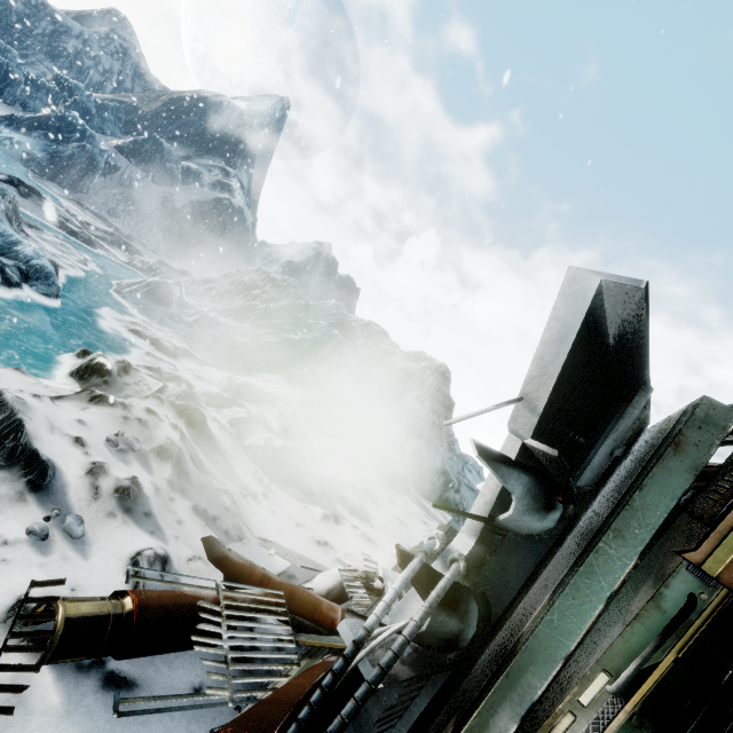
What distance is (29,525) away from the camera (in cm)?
223

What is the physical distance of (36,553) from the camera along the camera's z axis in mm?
2184

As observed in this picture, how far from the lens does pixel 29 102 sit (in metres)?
38.1

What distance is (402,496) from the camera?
10.2 meters

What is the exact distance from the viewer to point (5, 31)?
6247 centimetres

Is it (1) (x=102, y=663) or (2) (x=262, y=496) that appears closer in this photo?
(1) (x=102, y=663)

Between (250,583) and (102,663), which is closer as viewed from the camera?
(102,663)

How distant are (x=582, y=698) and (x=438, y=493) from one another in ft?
40.1

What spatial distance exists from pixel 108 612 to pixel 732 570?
9.29 feet

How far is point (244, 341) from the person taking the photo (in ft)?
48.7

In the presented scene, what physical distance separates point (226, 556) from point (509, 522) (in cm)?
245

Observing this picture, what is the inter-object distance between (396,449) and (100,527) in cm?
1130

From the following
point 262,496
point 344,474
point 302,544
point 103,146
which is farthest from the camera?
point 103,146

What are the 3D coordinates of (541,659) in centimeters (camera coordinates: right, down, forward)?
(77, 129, 161)

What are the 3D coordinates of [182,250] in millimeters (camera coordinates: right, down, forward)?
(-19718, -12469, 39312)

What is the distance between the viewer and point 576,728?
1505 mm

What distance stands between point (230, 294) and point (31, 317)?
15172mm

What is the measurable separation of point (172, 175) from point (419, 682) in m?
50.6

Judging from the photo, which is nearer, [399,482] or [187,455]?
[187,455]

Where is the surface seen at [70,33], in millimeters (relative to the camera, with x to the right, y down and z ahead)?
(-55891, -62809, 69188)

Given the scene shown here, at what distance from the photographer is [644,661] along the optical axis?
4.63 ft

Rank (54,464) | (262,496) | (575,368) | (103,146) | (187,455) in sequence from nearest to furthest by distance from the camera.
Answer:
(575,368) < (54,464) < (187,455) < (262,496) < (103,146)

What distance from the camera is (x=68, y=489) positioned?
2631 millimetres
